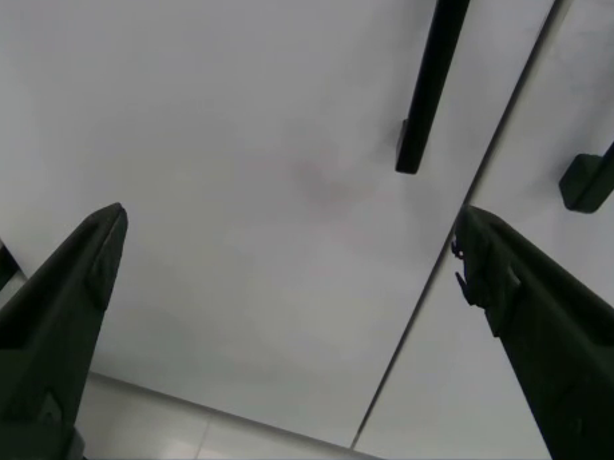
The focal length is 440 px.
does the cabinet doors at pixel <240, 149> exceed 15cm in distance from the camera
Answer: yes
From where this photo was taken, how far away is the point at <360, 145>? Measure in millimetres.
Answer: 241mm
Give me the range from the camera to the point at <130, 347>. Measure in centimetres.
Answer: 51cm
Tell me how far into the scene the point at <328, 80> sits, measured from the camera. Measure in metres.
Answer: 0.22m
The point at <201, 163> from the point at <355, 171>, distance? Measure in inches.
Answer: 4in
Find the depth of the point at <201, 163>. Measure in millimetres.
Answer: 271mm
